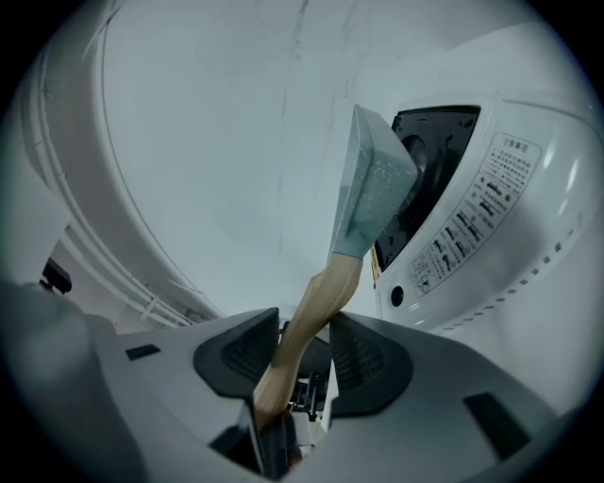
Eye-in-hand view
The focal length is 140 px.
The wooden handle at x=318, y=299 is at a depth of 9.7 centimeters.
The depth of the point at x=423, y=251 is 10.8 centimeters.
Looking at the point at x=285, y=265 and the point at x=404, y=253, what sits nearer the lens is the point at x=404, y=253.
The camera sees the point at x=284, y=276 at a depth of 74.0 centimeters.
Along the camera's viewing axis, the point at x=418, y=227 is 12.2 centimeters out.
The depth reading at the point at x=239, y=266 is 77.8 centimeters.
